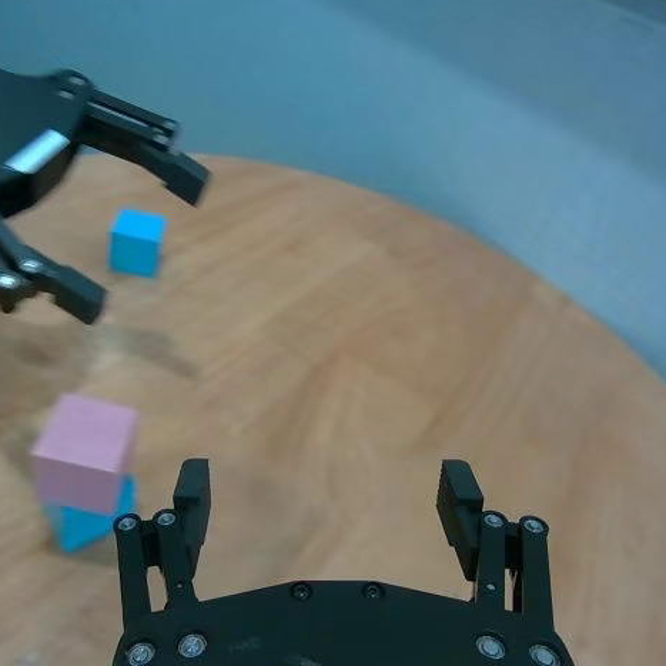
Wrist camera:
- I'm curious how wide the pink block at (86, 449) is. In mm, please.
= 32
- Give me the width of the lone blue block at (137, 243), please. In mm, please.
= 33
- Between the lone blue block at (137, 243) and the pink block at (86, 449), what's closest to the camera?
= pink block
